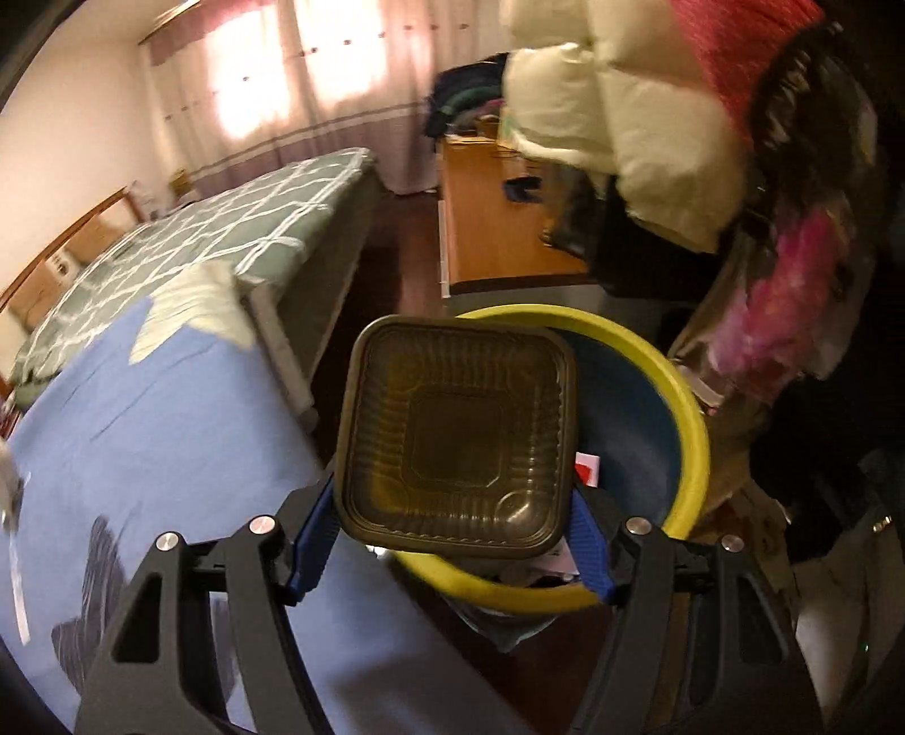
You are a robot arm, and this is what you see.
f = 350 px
Input: What width must the gripper clear to close on the brown plastic tray?
Output: 6.7 cm
Input: Need depth of the brown plastic tray from the camera.
Output: 9.9 cm
